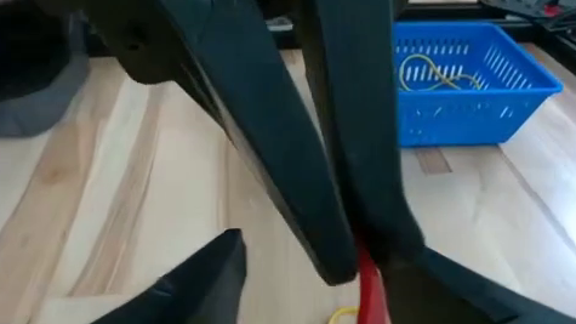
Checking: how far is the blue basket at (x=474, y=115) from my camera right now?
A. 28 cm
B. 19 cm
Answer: A
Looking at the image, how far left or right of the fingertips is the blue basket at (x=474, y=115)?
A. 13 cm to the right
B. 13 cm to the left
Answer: A
